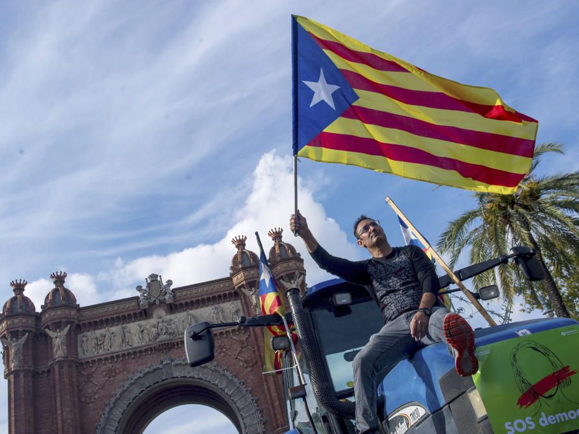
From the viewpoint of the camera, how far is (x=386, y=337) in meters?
3.44

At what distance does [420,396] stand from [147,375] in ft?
76.0

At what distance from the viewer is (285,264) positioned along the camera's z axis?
87.6 ft

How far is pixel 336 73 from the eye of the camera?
207 inches

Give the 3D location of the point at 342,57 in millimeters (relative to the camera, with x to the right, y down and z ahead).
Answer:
(514, -1548, 5348)

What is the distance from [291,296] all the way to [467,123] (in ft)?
8.17

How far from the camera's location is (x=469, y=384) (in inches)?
114

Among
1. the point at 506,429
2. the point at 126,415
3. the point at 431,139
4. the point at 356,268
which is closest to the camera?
the point at 506,429

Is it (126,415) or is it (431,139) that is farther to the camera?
(126,415)

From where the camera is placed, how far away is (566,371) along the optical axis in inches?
115

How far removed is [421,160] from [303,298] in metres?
1.70

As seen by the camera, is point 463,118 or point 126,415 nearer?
point 463,118

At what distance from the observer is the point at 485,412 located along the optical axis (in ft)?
9.04

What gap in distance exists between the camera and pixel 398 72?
18.0 ft

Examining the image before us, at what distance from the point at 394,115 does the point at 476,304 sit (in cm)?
244

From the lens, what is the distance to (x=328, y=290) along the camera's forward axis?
16.6ft

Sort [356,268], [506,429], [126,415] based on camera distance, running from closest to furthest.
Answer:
[506,429] < [356,268] < [126,415]

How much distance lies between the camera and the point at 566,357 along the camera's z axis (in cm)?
295

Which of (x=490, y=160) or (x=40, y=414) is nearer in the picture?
(x=490, y=160)

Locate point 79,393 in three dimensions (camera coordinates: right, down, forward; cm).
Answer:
(-918, 772, 2420)

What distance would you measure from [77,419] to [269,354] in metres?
15.7

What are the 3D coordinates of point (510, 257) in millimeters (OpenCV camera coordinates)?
(1762, 322, 4369)

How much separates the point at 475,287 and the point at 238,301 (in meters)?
14.3
